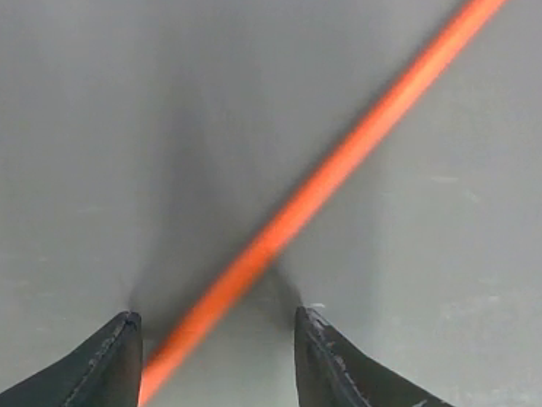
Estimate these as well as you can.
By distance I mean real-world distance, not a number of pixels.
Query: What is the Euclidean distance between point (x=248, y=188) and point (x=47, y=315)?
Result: Approximately 6.2 cm
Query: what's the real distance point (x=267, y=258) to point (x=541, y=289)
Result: Approximately 7.2 cm
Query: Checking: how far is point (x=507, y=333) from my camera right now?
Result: Approximately 15.6 cm
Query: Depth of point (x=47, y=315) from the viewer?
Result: Approximately 14.2 cm
